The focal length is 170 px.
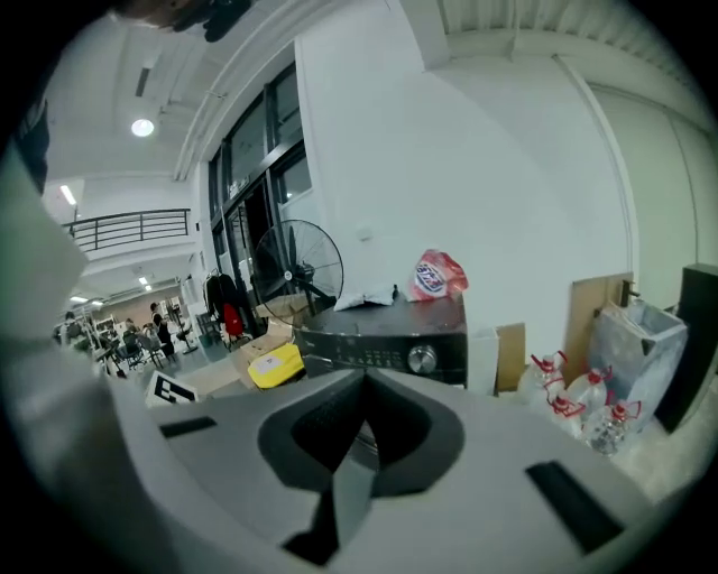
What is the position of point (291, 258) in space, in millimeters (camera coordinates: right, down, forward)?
(-517, -198, 1147)

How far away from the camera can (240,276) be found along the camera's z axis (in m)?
2.85

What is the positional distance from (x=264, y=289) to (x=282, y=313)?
1.075 ft

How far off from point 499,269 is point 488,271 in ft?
0.23

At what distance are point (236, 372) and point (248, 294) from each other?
1509 millimetres

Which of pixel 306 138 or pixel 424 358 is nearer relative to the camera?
pixel 424 358

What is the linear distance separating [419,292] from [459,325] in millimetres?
271

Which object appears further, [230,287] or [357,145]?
[230,287]

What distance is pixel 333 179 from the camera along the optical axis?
48.43 inches

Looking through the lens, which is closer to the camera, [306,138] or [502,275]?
[502,275]

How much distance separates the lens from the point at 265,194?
1.99 metres

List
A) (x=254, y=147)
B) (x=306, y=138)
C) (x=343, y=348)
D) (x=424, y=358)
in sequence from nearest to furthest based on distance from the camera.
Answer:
1. (x=424, y=358)
2. (x=343, y=348)
3. (x=306, y=138)
4. (x=254, y=147)

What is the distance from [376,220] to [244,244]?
252.1 cm

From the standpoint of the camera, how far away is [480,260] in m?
0.90

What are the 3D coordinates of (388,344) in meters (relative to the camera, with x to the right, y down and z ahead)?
(0.064, 0.148, 0.407)

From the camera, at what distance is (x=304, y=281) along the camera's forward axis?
3.843ft

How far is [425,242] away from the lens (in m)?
1.03

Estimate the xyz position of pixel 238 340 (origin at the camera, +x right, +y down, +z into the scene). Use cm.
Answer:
(-241.2, 105.2, 274.3)

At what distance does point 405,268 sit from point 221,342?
4180mm

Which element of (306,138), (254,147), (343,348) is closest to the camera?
(343,348)

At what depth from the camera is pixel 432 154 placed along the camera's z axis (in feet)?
2.86

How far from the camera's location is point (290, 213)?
1.96 meters

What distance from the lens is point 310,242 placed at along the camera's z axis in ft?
3.86
